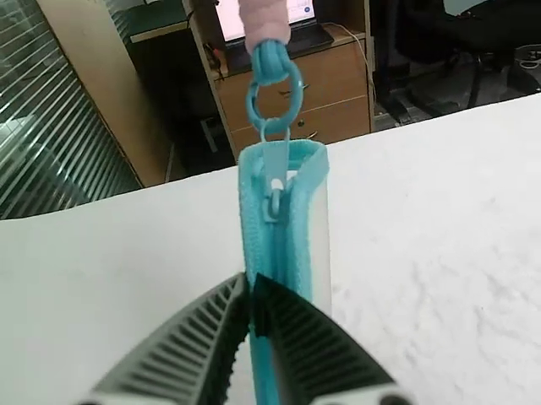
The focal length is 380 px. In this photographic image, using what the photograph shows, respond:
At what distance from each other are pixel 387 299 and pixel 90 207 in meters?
0.46

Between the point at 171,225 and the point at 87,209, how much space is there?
17.6 centimetres

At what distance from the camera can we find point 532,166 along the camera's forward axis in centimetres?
38.7

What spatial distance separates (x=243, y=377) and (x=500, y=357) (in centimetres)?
19.4

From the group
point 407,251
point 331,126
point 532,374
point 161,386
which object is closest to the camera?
point 161,386

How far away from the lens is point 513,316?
0.29 metres

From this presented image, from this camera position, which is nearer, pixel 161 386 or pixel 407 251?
pixel 161 386

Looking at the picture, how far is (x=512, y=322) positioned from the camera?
28.5cm

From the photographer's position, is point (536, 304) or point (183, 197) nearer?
point (536, 304)

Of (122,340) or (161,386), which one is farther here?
(122,340)

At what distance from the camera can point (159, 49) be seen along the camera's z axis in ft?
6.25

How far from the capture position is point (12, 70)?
885 mm

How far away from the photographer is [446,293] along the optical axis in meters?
0.32

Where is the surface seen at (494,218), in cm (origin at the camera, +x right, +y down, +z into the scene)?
(20.9, 1.4, 35.6)

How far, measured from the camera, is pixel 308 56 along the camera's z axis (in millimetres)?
1397

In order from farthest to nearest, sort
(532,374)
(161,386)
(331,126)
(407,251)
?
(331,126), (407,251), (532,374), (161,386)

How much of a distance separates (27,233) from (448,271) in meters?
0.58

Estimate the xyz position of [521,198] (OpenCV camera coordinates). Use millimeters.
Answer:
(238, -5, 363)

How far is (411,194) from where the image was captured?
410 millimetres

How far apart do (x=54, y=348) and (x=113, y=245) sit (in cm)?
14.0

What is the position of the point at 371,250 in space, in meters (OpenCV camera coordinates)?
(0.099, 0.045, 0.373)

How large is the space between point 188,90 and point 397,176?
1.81m

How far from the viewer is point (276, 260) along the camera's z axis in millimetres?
138
